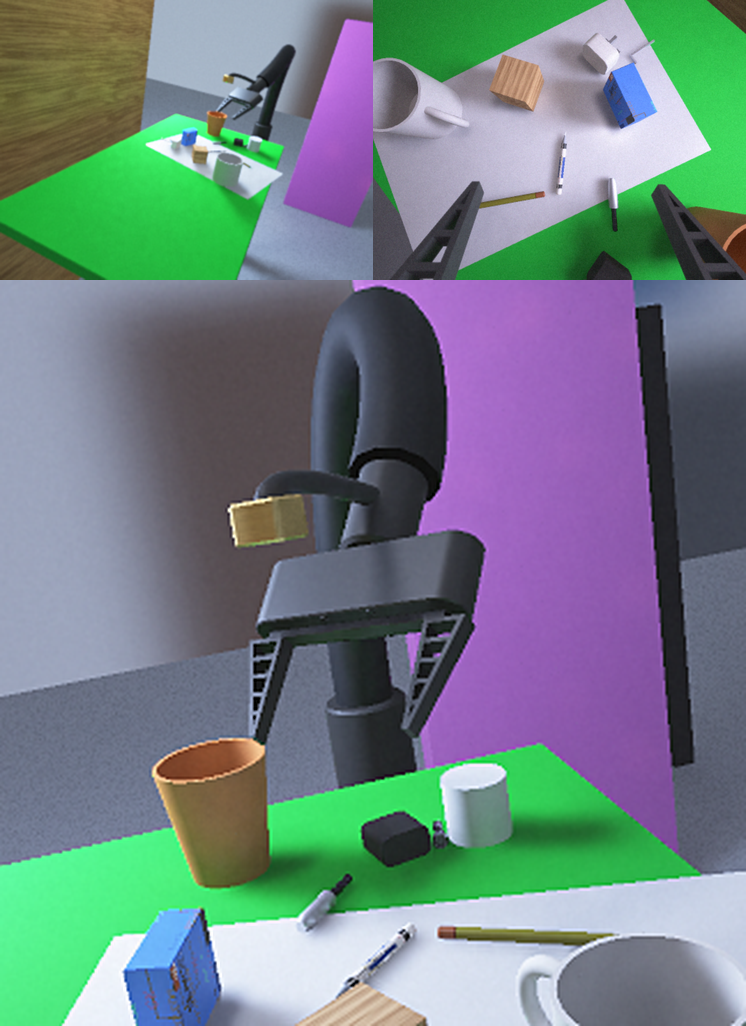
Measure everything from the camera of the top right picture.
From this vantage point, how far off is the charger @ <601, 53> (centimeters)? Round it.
24 centimeters
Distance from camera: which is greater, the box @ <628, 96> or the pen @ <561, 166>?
The pen
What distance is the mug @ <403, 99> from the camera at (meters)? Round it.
0.27 meters
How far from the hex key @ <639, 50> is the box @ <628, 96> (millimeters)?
105 millimeters
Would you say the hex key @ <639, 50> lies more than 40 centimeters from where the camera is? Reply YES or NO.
NO
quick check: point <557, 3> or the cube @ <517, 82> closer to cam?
The cube @ <517, 82>
